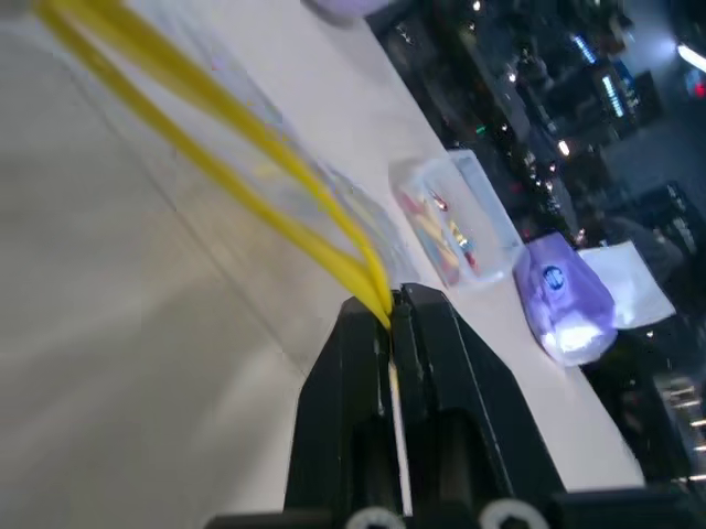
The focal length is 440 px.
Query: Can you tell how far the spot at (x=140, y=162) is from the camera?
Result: Around 142 mm
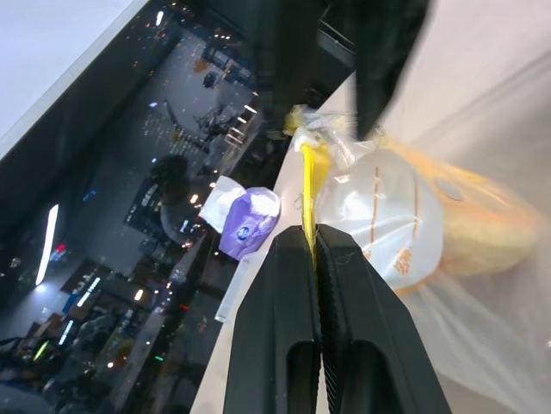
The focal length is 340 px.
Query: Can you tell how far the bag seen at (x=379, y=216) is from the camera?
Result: Around 138 mm
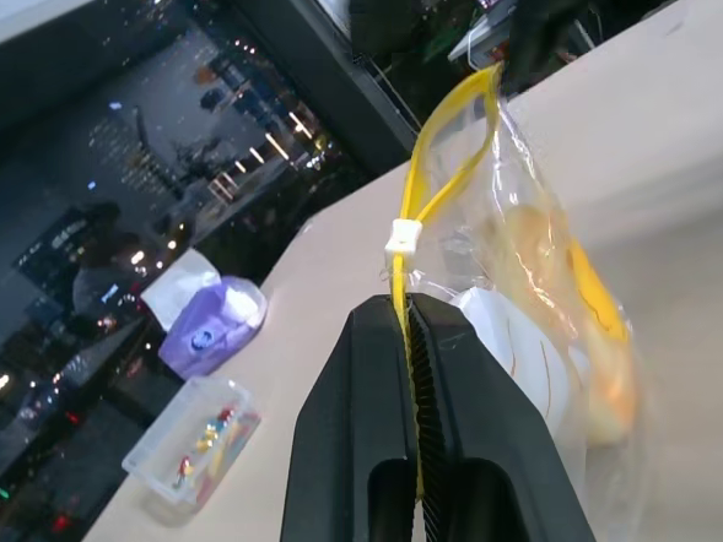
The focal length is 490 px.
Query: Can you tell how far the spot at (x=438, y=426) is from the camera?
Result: Around 66 mm
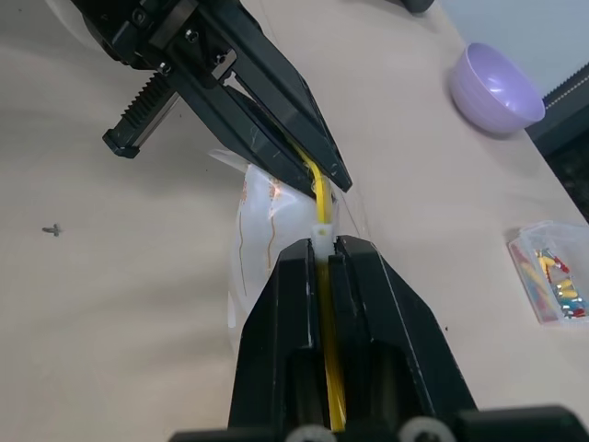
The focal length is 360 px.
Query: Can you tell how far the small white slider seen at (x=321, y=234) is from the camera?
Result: Around 93 mm
